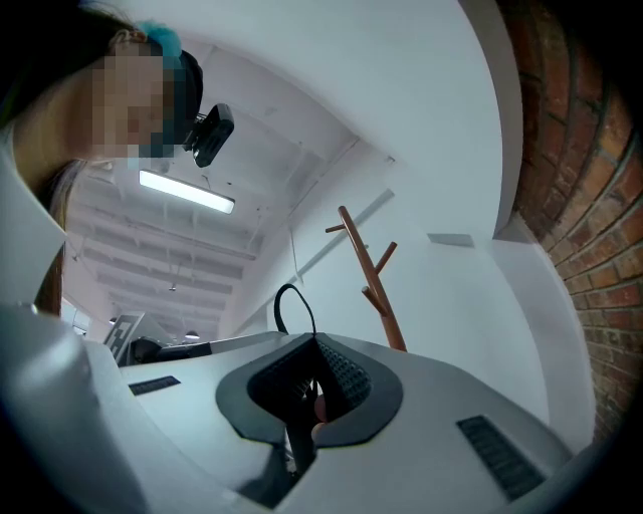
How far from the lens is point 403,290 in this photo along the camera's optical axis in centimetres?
78.7

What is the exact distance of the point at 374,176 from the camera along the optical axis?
3.718ft

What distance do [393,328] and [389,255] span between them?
171mm

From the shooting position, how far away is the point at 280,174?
5.989 feet

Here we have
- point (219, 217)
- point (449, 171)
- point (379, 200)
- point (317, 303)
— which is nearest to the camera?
point (449, 171)

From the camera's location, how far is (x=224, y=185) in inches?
70.00

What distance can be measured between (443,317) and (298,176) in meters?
2.106

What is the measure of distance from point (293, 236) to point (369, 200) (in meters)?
1.088

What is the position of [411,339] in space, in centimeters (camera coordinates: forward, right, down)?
(66.5, 46.7, 43.7)

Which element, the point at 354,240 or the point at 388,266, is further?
the point at 388,266

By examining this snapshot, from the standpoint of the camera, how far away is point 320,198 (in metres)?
1.658

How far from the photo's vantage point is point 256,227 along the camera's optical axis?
246.9 cm

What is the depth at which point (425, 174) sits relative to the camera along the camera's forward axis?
669mm

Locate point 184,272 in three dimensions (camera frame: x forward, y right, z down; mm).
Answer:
(2960, -3371, 404)

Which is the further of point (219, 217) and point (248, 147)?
point (219, 217)

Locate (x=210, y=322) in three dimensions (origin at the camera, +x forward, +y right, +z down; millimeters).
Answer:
(4410, -3940, 2364)

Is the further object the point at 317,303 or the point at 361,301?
the point at 317,303

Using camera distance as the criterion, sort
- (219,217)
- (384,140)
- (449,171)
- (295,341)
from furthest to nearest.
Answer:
(219,217)
(384,140)
(449,171)
(295,341)

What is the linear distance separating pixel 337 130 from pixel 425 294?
1815mm

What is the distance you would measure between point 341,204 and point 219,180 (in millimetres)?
1683

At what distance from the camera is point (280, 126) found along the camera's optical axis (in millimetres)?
1310

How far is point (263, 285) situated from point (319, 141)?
2134mm

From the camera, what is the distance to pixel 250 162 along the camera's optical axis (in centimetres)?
160.4
